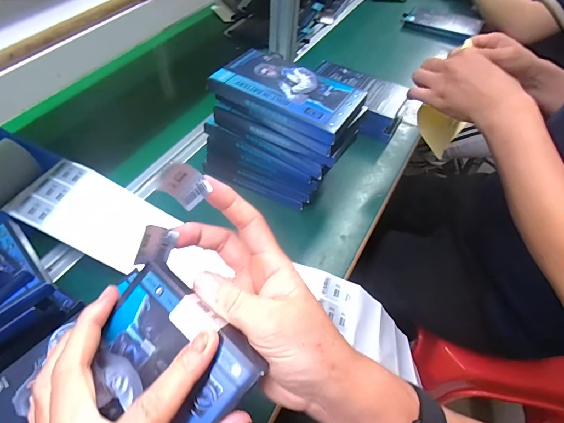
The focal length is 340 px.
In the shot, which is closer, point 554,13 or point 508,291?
point 508,291

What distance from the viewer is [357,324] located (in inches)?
16.08

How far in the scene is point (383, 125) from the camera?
0.559 metres

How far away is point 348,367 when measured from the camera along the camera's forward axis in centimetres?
21.1

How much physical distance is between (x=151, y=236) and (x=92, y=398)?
0.313 feet

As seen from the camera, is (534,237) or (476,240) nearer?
(534,237)

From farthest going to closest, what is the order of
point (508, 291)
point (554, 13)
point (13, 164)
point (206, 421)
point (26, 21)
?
point (554, 13) > point (508, 291) > point (13, 164) > point (26, 21) > point (206, 421)

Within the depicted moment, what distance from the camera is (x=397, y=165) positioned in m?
0.556

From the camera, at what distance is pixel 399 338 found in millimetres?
467

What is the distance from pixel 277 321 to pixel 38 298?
0.221 metres

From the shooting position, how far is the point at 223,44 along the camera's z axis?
29.78 inches

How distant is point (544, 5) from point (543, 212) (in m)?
0.644

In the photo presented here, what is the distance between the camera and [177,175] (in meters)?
0.222

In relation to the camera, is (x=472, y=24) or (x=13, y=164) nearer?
(x=13, y=164)

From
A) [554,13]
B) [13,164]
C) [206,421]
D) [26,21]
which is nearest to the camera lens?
[206,421]

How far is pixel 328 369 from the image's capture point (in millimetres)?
203

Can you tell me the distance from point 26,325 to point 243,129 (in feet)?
0.998

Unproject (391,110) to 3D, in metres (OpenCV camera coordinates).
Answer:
(0.170, -0.159, 0.557)

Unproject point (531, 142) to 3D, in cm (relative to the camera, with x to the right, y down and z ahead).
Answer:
(25.0, -6.9, 36.8)

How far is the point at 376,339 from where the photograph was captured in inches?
16.51

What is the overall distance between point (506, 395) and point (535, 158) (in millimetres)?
513

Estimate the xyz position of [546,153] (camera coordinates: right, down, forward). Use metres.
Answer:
(0.262, -0.058, 0.365)

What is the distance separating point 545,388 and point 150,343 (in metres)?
0.712
